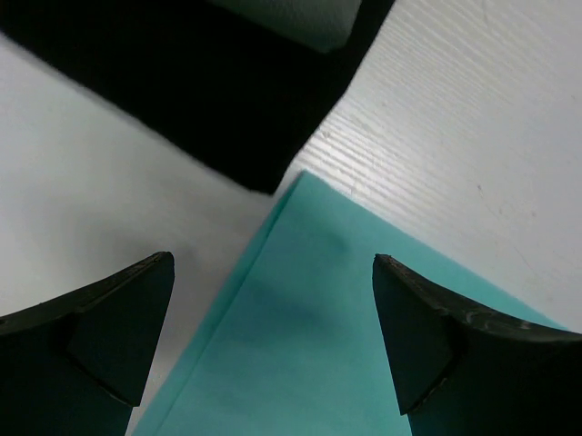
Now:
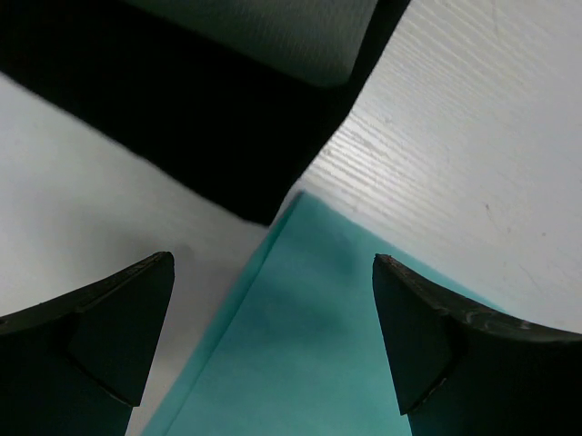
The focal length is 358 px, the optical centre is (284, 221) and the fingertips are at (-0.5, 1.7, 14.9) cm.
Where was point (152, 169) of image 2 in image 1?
[163, 148]
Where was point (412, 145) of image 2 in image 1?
[407, 128]
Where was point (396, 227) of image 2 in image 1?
[393, 207]
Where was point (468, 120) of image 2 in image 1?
[461, 105]
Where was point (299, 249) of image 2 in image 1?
[300, 228]
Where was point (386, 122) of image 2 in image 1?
[382, 106]
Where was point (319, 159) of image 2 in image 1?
[319, 140]
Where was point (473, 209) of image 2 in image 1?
[466, 189]
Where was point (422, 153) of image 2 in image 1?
[417, 136]
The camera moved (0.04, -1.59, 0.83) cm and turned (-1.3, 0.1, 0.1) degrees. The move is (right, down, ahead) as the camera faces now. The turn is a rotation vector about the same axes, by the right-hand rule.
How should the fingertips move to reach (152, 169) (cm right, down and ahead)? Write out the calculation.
Same point in image 1: (163, 148)
Lens distortion: small
Corrected for the turn = (163, 148) rotated by (1.3, -0.1, -0.1) degrees = (162, 140)
Disparity in y = 140 - 169 = -29 px
Pixels from centre = 140 - 221 = -81 px
Depth = (focal length × move down - pixels from centre × move ahead) / disparity = (358 × (-1.59) - (-81) × 0.83) / (-29) = (-569.22 - (-67.23)) / (-29) = -501.99 / (-29) = 17.3 cm
Right of the camera = (x - centre x) × depth / focal length = (152 - 284) × 17.3 / 358 = -6.4 cm
Down from the camera = (y - centre y) × depth / focal length = (169 - 221) × 17.3 / 358 = -2.5 cm
From the fingertips = (right, down, depth) - fingertips = (-6.4, -2.5, 17.3) - (-0.5, 1.7, 14.9) = (-5.9, -4.2, 2.4) cm
Between the fingers? no
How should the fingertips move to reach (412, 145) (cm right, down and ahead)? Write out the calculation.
Same point in image 1: (407, 128)
Lens distortion: small
Corrected for the turn = (407, 128) rotated by (1.3, -0.1, -0.1) degrees = (407, 119)
Disparity in y = 119 - 145 = -26 px
Pixels from centre = 119 - 221 = -102 px
Depth = (focal length × move down - pixels from centre × move ahead) / disparity = (358 × (-1.59) - (-102) × 0.83) / (-26) = (-569.22 - (-84.66)) / (-26) = -484.56 / (-26) = 18.6 cm
Right of the camera = (x - centre x) × depth / focal length = (412 - 284) × 18.6 / 358 = 6.7 cm
Down from the camera = (y - centre y) × depth / focal length = (145 - 221) × 18.6 / 358 = -3.9 cm
From the fingertips = (right, down, depth) - fingertips = (6.7, -3.9, 18.6) - (-0.5, 1.7, 14.9) = (7.2, -5.6, 3.7) cm
Between the fingers? no
